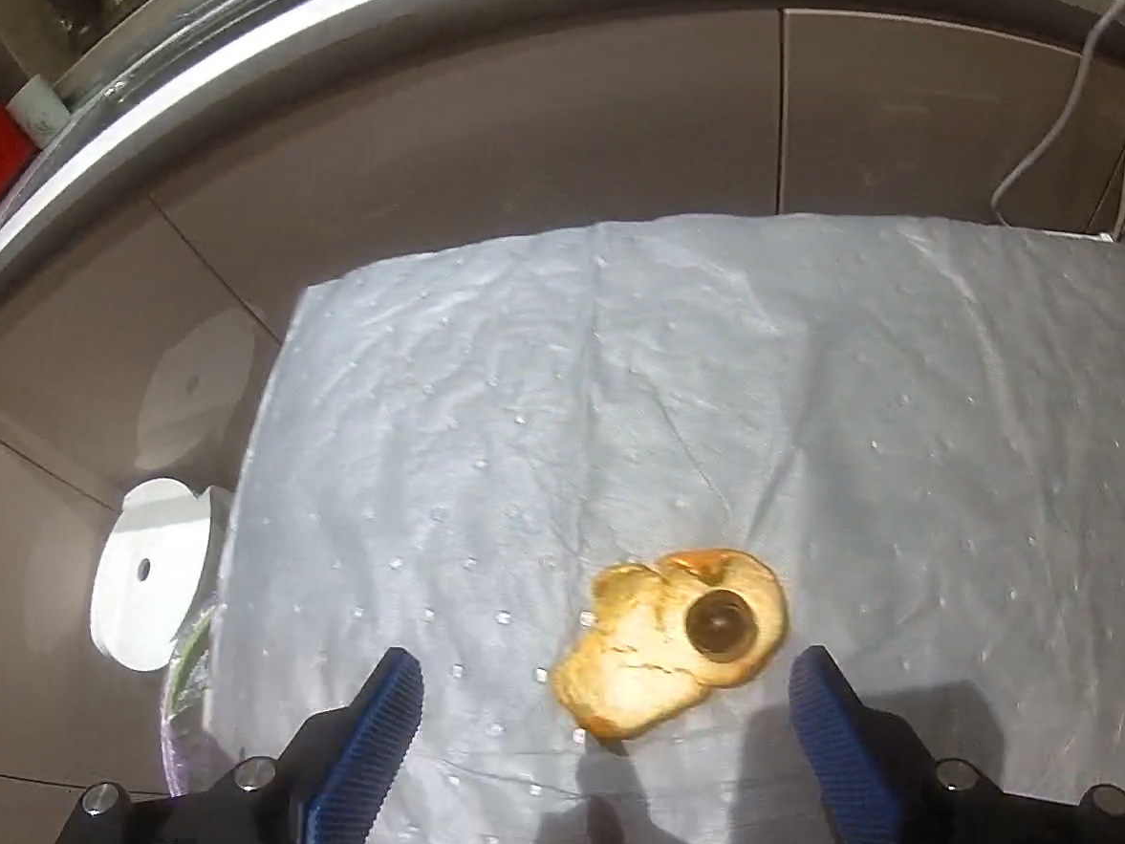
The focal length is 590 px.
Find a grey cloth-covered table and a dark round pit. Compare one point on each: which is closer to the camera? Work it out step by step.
Grey cloth-covered table: pixel (940, 409), depth ≈ 22.5 cm
Dark round pit: pixel (721, 625), depth ≈ 19.4 cm
Comparison: 19.4 < 22.5
Closer: dark round pit
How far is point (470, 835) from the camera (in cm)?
19.1
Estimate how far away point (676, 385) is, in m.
0.251
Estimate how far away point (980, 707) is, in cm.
17.7
